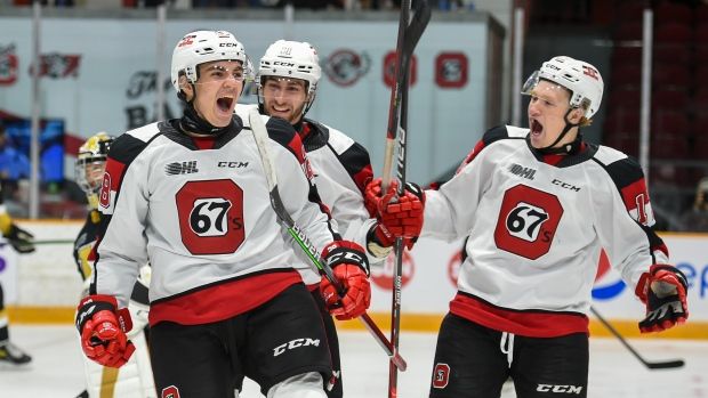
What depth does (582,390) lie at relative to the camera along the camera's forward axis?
20.4 feet

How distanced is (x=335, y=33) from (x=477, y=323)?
9.86 metres

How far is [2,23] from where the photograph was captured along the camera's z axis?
1625 centimetres

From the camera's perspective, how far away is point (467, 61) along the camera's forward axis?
1573cm

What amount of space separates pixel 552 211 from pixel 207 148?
117cm

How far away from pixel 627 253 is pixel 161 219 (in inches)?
60.2

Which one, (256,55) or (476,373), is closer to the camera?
(476,373)

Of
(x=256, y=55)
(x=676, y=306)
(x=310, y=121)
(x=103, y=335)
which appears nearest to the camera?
(x=103, y=335)

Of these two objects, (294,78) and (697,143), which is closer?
(294,78)

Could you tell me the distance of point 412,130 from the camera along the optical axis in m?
15.6

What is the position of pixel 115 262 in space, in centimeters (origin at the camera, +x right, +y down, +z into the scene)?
(-52, 14, 554)

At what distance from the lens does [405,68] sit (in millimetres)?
5910

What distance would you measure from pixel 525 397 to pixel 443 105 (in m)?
9.46

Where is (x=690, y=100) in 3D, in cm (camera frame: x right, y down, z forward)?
(232, -68, 1758)

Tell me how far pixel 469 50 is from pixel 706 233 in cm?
187

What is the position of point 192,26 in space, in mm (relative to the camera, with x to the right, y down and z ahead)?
(-1024, -1092, 16109)

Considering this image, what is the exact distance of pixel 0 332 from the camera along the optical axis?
12492 millimetres

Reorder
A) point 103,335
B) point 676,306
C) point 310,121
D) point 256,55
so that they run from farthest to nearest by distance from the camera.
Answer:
1. point 256,55
2. point 310,121
3. point 676,306
4. point 103,335

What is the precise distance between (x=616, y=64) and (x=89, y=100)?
335 cm

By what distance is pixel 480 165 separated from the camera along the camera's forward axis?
6582 mm

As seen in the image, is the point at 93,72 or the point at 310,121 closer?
the point at 310,121

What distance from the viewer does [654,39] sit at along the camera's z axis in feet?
53.0

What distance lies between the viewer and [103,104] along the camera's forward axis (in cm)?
1606
